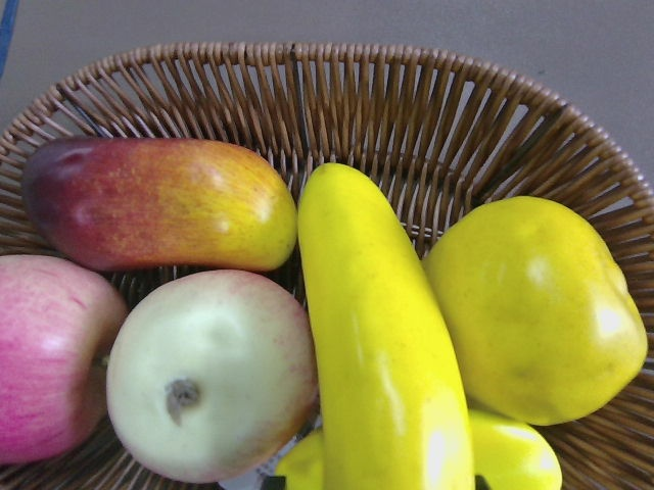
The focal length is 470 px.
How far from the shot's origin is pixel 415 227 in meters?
0.217

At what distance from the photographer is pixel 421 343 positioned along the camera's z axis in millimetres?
130

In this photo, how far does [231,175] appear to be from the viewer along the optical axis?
0.599ft

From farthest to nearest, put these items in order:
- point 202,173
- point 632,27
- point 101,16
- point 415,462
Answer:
point 101,16, point 632,27, point 202,173, point 415,462

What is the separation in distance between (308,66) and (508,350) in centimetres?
13.2

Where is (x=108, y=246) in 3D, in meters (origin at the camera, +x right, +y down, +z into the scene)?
(-0.086, 0.001, 0.186)

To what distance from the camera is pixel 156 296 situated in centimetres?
17.3

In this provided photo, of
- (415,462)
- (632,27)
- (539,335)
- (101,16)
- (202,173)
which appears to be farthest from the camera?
(101,16)

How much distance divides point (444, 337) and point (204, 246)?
0.097m

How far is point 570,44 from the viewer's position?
215mm

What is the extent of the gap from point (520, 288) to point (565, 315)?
1.4 cm

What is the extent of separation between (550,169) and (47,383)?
0.205 meters

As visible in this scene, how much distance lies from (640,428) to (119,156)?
0.722 feet

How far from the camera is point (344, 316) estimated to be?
0.137 m

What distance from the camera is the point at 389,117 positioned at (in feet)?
0.673

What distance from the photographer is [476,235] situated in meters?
0.156

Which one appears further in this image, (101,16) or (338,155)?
(101,16)

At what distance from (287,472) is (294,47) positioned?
0.509 ft

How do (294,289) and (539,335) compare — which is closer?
(539,335)

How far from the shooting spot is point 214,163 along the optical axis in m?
0.182

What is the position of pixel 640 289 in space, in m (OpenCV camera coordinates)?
(0.114, 0.017, 0.172)

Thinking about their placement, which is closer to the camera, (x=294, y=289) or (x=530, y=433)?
(x=530, y=433)

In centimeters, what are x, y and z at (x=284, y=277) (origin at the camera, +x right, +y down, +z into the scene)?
(-2.1, 1.6, 22.4)
